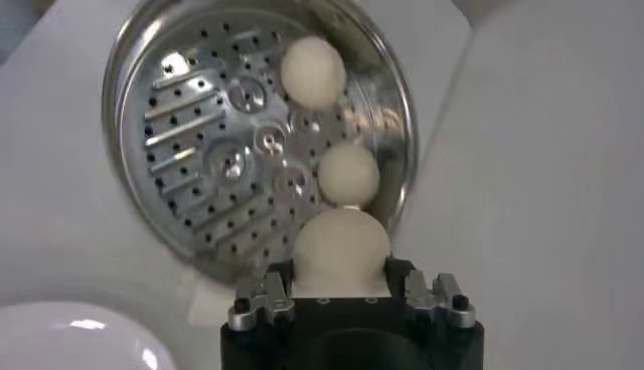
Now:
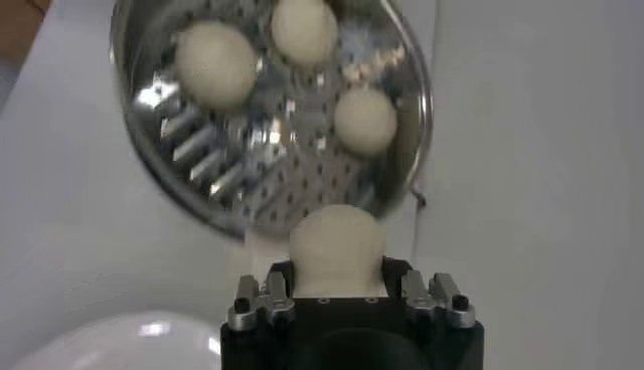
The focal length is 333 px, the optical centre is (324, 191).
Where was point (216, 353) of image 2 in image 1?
[143, 361]
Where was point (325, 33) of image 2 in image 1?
[333, 82]
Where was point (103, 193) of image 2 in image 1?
[72, 174]
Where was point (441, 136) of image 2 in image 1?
[424, 195]
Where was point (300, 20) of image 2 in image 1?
[310, 66]
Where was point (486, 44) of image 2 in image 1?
[488, 122]
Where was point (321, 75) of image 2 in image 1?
[317, 123]
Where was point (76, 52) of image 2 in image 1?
[86, 28]
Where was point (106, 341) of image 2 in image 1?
[31, 326]
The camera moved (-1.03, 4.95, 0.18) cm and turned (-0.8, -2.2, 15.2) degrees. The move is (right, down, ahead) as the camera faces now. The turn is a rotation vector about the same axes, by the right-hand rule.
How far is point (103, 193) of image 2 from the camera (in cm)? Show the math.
Same point in image 1: (72, 174)
Lens distortion: small
Without the rotation = (72, 174) rotated by (0.8, 2.2, -15.2) degrees = (95, 233)
Parallax in y = 233 − 193 = 40 px
Pixels from centre = 233 − 191 = 42 px
Depth = (focal length × move down − pixels from centre × move ahead) / parallax = (333 × 4.95 − 42 × 0.18) / 40 = (1648.35 − 7.56) / 40 = 1640.79 / 40 = 41.0 cm
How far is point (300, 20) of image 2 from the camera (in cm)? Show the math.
Same point in image 1: (310, 66)
Lens distortion: small
Without the rotation = (310, 66) rotated by (0.8, 2.2, -15.2) degrees = (290, 67)
Parallax in y = 67 − 20 = 47 px
Pixels from centre = 67 − 191 = -124 px
Depth = (focal length × move down − pixels from centre × move ahead) / parallax = (333 × 4.95 − (-124) × 0.18) / 47 = (1648.35 − (-22.32)) / 47 = 1670.67 / 47 = 35.5 cm
